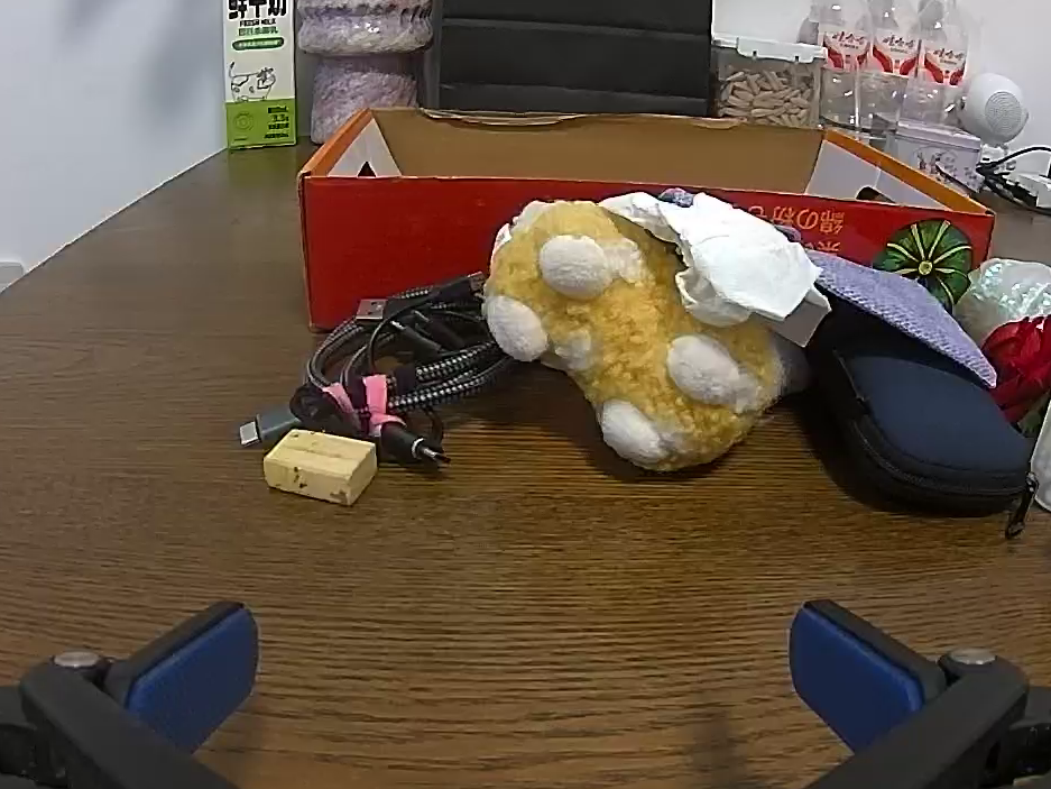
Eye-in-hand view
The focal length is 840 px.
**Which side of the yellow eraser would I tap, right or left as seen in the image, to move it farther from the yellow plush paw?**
right

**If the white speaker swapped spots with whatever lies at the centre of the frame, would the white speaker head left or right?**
left

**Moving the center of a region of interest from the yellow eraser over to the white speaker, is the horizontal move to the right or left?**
right

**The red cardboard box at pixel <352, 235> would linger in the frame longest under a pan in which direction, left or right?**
left

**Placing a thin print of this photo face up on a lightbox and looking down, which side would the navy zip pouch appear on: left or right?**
right

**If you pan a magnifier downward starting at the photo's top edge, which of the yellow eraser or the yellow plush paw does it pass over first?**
the yellow plush paw

